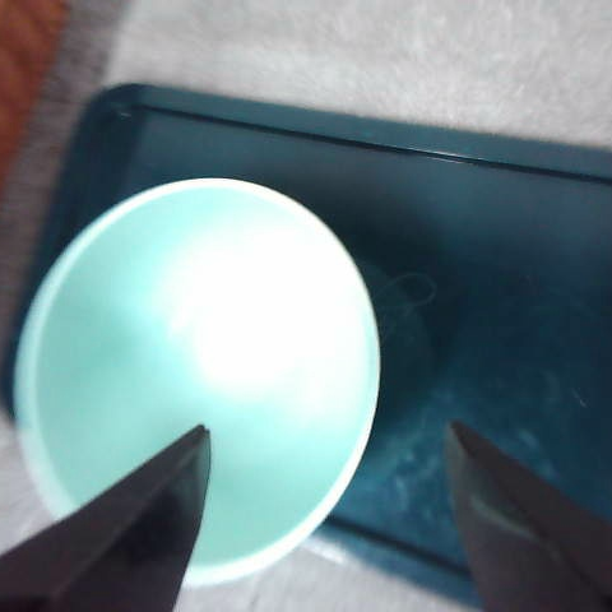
If the dark tray at 539,274 were knocked straight sideways toward the farther of the photo's left and right edges, which edge would it head for, left or right? -> left
To push the teal bowl at 208,305 off the farther of the photo's left and right edges, which side of it do I poke, left or right? -> left
Within the frame, could more equal-width items be lined up side by side to the right of the teal bowl at 208,305 than to its left? -> yes
